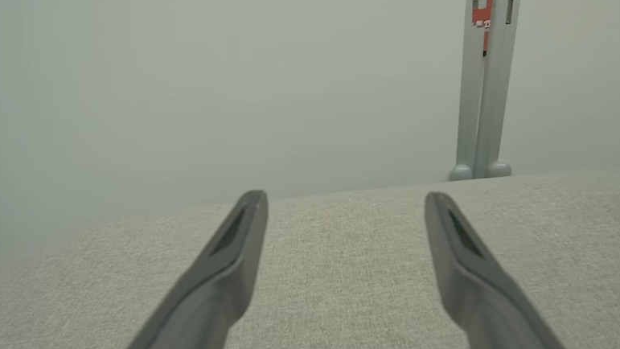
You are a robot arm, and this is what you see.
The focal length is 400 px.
From the camera, how far is pixel (367, 309), in metres? Return JSON. Answer: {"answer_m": 0.226}
Is pixel (401, 25) nearer than 0.3 m to the camera or not? Return JSON. Answer: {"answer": false}
what depth is pixel (497, 158) at
In metres, please. Return JSON. Answer: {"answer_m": 0.665}
Of the two, pixel (363, 223) and pixel (611, 33), which one is farther back? Return JSON. Answer: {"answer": "pixel (611, 33)"}
What's the depth of pixel (346, 85) in this frame, in metres? Return JSON. Answer: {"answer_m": 0.613}
Could you estimate how far pixel (485, 193) is from the camera, in metres? Return JSON. Answer: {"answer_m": 0.345}
